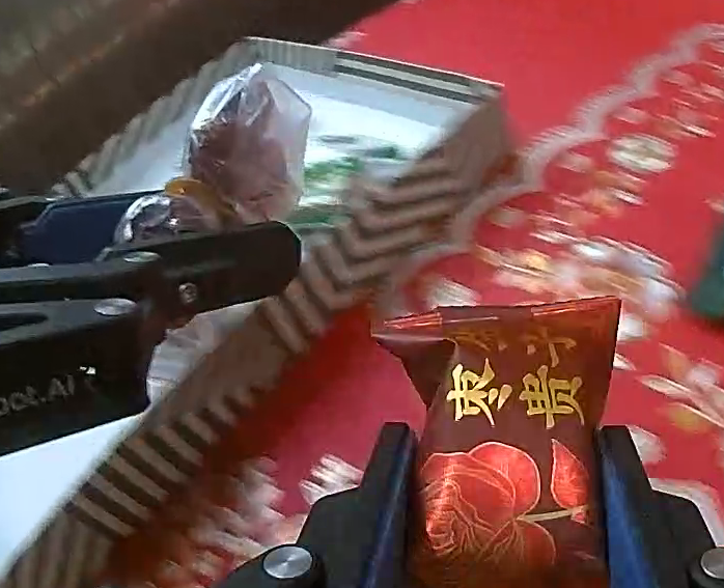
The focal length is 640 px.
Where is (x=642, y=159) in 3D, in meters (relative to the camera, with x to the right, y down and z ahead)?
(0.123, -0.061, 0.260)

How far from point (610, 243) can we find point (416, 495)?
0.553 ft

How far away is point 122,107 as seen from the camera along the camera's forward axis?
23.65 inches

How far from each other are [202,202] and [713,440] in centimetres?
16.2

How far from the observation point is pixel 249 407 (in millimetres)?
243

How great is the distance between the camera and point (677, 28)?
325mm

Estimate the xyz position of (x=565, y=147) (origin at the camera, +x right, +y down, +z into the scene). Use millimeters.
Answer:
(93, -69, 282)

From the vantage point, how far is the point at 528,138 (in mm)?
297

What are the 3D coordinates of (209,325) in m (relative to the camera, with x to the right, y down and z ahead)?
(-0.055, 0.011, 0.226)

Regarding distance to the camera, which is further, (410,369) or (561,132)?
(561,132)

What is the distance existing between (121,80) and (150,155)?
24.9cm

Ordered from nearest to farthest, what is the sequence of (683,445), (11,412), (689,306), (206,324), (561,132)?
1. (11,412)
2. (683,445)
3. (689,306)
4. (206,324)
5. (561,132)

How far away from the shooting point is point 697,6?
337mm

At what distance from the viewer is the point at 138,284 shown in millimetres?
122

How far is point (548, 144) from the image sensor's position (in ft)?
0.948

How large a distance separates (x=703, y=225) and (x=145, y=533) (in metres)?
0.249

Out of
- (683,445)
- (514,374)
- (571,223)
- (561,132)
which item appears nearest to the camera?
(514,374)

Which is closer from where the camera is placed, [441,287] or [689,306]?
[689,306]

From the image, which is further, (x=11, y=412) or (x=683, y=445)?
(x=683, y=445)

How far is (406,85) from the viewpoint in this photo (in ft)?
1.039

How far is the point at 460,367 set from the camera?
0.374 ft

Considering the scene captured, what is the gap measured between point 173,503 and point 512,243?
16.9 centimetres

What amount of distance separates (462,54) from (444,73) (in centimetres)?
9.7
